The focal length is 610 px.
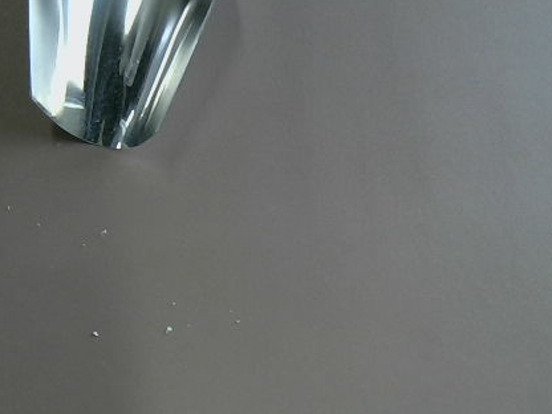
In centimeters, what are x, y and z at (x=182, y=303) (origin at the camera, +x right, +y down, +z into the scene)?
(-5.1, 5.3, 33.5)

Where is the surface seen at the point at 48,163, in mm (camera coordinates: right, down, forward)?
(-125, -24, 337)

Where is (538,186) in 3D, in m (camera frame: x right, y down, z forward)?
(0.148, -0.011, 0.348)

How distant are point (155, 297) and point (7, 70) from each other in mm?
149

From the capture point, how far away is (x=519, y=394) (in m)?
0.339

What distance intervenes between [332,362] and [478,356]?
0.269ft

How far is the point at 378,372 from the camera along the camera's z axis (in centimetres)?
33.7

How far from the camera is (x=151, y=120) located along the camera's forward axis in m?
0.320

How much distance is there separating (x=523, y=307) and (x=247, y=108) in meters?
0.190

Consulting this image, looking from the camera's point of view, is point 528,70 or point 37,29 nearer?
point 37,29

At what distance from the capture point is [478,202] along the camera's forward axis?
13.60 inches

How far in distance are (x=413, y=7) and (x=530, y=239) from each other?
0.146 m

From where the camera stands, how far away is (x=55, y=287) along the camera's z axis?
33.2cm

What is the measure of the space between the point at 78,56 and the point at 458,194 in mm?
217

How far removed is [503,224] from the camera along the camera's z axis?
0.345 m

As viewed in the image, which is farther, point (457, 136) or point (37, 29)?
point (457, 136)

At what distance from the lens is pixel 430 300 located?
0.341 m

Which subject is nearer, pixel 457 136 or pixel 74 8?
pixel 74 8

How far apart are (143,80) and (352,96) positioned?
0.374 feet

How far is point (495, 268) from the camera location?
0.343 m

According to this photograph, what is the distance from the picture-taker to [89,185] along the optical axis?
33.7 cm
